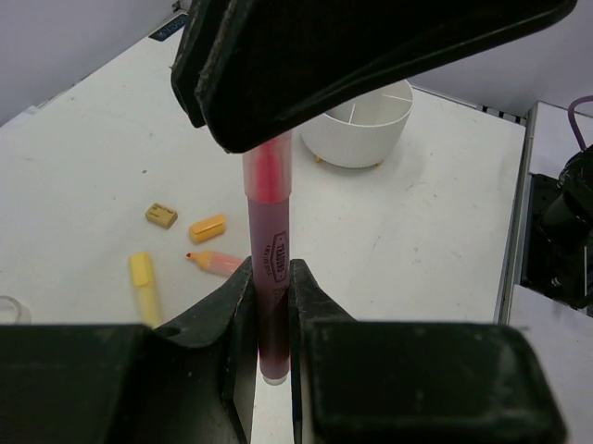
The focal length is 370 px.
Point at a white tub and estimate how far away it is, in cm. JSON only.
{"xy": [358, 139], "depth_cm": 46.2}
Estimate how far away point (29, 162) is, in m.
0.50
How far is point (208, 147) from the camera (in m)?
0.54
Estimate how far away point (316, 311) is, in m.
0.09
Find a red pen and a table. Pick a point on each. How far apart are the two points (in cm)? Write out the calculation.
Red pen: pixel (271, 217), depth ~ 9.5 cm
Table: pixel (426, 241), depth ~ 46.8 cm
Gap in the image plane ~ 18.3 cm
Depth gap = 46.8 - 9.5 = 37.3 cm
Distance = sqrt(gap in the image plane**2 + depth gap**2) = sqrt(18.3**2 + 37.3**2) = 41.5 cm
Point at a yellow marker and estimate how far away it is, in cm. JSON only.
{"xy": [144, 282], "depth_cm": 39.4}
